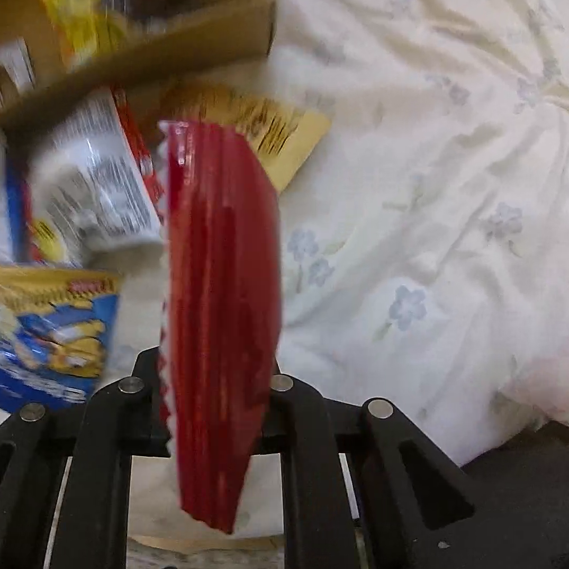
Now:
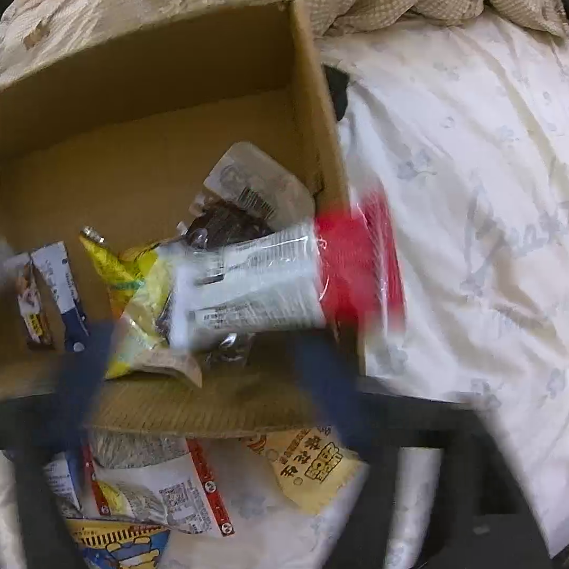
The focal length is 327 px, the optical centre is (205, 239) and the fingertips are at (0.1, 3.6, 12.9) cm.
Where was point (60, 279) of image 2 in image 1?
[20, 66]
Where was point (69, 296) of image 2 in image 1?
[27, 77]
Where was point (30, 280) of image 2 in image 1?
out of view
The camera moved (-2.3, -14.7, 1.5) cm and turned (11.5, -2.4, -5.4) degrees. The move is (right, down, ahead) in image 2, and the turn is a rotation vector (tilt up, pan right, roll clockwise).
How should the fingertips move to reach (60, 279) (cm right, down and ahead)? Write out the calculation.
Same point in image 1: (20, 66)
Lens distortion: too large to triangulate
Estimated depth ≈ 23.3 cm
Right of the camera ≈ -11.2 cm
Down from the camera ≈ 3.1 cm
Offset = (right, down, depth) − fingertips = (-11.2, 3.1, 23.3) − (0.1, 3.6, 12.9) = (-11.3, -0.5, 10.4) cm
Would the fingertips close on that exact spot? no
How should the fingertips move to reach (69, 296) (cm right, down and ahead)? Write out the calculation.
Same point in image 1: (27, 77)
Lens distortion: too large to triangulate
Estimated depth ≈ 23.1 cm
Right of the camera ≈ -10.3 cm
Down from the camera ≈ 4.3 cm
Offset = (right, down, depth) − fingertips = (-10.3, 4.3, 23.1) − (0.1, 3.6, 12.9) = (-10.4, 0.7, 10.2) cm
Would the fingertips close on that exact spot? no
